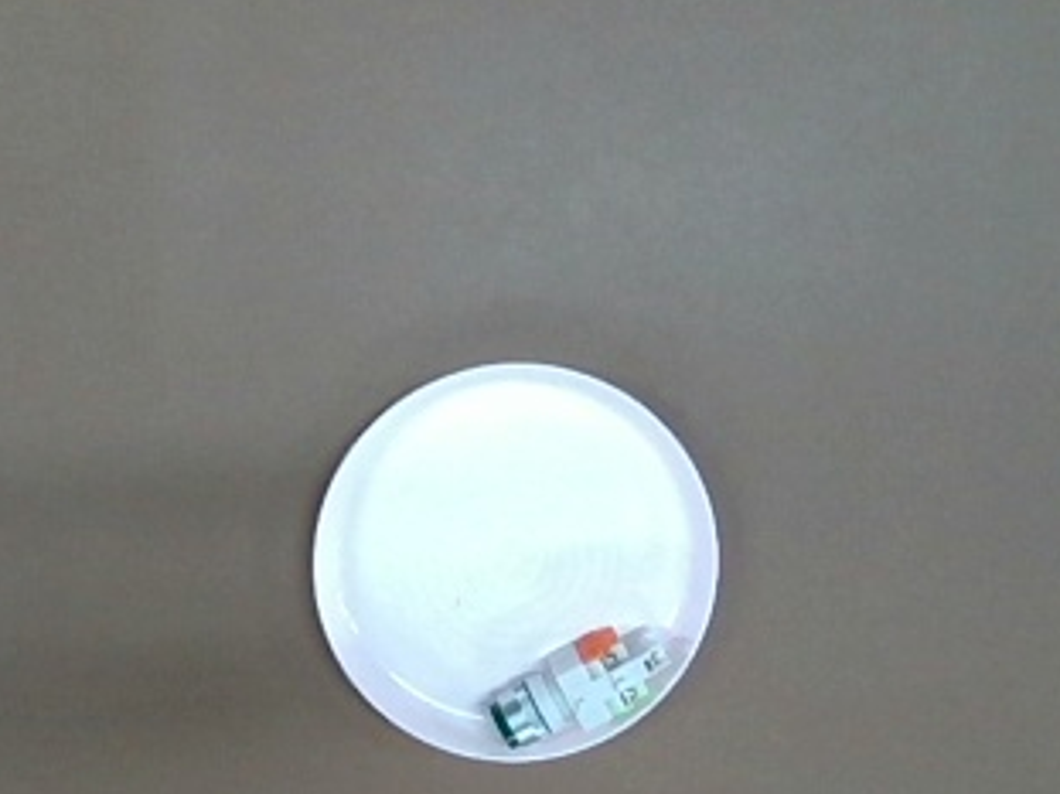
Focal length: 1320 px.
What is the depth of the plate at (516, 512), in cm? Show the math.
Actual span ≈ 18.4 cm
Opposite edges: (315, 563), (717, 563)
Apparent span = 717 − 315 = 402 px
Depth = focal length × actual span / apparent span = 1320 × 18.4 / 402 = 60.4 cm
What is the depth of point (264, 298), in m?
0.602
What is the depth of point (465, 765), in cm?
63.2
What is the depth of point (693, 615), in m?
0.609
